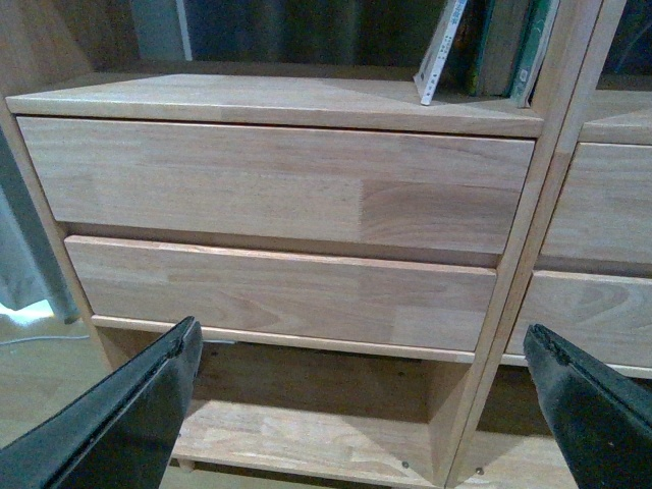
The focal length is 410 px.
Give a pixel on a teal book, and its distance along the optical axis in mm. If it isn't there, say null. -> (535, 52), 393 mm
